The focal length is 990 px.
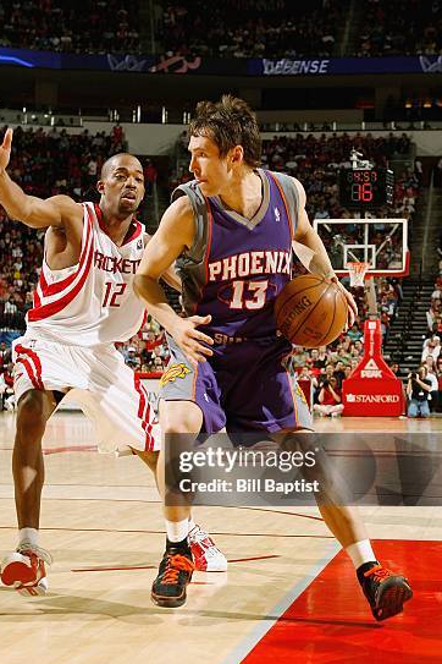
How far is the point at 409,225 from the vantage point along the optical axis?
2567 centimetres

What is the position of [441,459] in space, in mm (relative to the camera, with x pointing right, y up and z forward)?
(2253, -1298, 10145)

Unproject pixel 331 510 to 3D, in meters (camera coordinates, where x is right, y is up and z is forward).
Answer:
(0.42, -0.68, 3.79)

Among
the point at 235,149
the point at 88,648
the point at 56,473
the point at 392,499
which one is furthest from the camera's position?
the point at 56,473

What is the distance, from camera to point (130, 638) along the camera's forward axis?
3.38m

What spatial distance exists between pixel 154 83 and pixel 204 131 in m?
28.4

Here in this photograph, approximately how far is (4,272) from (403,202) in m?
10.4

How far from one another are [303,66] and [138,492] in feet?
77.3

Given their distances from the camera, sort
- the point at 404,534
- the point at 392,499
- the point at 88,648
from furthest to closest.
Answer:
1. the point at 392,499
2. the point at 404,534
3. the point at 88,648

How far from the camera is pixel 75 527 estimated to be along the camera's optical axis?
5858mm

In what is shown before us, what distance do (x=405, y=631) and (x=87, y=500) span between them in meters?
3.90

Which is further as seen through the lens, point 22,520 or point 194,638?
point 22,520

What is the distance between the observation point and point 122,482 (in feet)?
27.5

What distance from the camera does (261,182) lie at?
4094 millimetres

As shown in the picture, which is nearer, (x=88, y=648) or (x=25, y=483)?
(x=88, y=648)

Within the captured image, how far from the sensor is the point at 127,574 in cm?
452

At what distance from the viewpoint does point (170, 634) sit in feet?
11.3

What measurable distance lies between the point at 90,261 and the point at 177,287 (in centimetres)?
47

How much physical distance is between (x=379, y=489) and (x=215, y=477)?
1.49 metres

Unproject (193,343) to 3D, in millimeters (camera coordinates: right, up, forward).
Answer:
(-99, -39, 3570)

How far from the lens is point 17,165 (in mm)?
27130

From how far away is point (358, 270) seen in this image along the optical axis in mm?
16856

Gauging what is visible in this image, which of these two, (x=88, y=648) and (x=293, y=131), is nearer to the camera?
(x=88, y=648)
